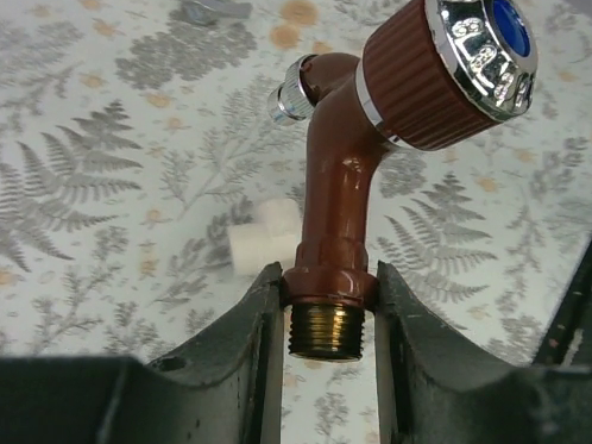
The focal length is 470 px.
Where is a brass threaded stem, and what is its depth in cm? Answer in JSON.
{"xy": [326, 329], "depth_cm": 12.1}
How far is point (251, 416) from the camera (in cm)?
7.1
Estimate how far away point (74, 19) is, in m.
0.423
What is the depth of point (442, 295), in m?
0.375
